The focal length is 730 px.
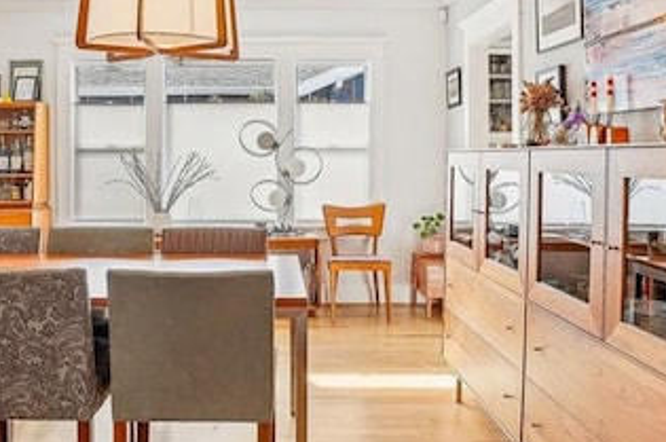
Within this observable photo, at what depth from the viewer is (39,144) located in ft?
18.5

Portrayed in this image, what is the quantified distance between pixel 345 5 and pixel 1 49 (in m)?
2.87

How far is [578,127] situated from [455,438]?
1396 millimetres

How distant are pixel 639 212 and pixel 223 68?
452 cm

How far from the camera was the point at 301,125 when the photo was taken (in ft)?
19.8

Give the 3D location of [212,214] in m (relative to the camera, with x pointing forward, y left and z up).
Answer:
(6.06, 1.01, 0.06)

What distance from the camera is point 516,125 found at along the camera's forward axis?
158 inches

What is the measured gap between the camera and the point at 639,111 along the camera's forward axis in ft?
9.63

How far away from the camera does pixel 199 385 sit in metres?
2.28

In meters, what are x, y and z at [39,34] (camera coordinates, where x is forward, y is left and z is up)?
(5.80, 2.43, 1.54)

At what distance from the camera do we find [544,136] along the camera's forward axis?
313cm

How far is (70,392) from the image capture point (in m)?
2.27

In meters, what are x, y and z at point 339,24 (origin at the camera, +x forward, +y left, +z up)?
(5.93, -0.04, 1.62)

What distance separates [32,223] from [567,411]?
14.7 feet

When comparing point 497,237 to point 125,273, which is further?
point 497,237

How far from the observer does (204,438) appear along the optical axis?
10.5ft

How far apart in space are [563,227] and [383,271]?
3062mm

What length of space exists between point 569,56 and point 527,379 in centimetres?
169

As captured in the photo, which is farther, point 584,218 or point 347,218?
point 347,218

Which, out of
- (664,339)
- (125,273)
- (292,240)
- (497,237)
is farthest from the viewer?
(292,240)

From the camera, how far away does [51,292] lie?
2.18 metres

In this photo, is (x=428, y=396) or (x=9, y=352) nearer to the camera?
(x=9, y=352)

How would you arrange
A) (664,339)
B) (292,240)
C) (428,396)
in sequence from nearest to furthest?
(664,339) < (428,396) < (292,240)
